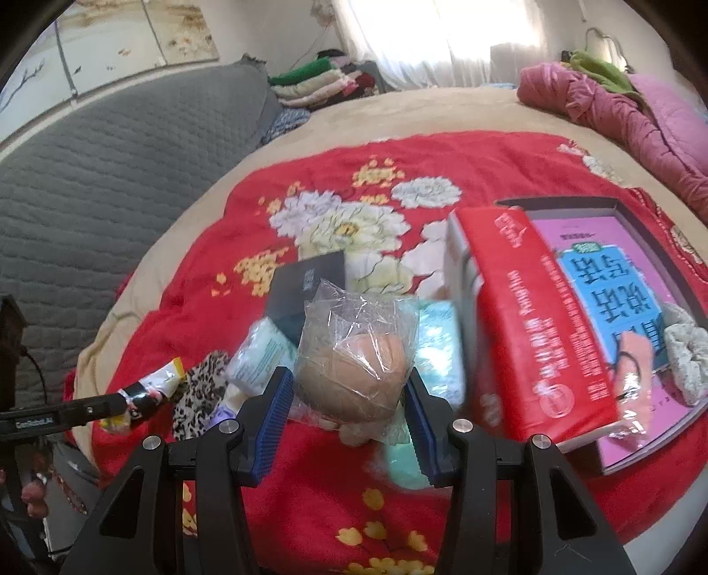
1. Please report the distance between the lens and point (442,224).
31.6 cm
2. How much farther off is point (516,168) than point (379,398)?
28.3 cm
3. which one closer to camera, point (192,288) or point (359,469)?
point (359,469)
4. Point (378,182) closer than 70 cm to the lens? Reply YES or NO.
YES
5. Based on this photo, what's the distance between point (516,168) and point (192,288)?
58.3 cm
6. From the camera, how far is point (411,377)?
10.2 cm
